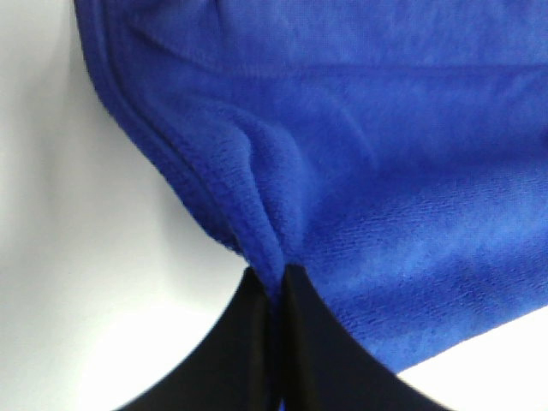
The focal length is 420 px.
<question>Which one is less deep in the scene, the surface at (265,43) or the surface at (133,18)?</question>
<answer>That would be the surface at (133,18).</answer>
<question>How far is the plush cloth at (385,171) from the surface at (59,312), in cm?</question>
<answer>Looks like 15.7 centimeters.</answer>
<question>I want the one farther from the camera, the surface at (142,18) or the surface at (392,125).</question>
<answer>It's the surface at (392,125).</answer>
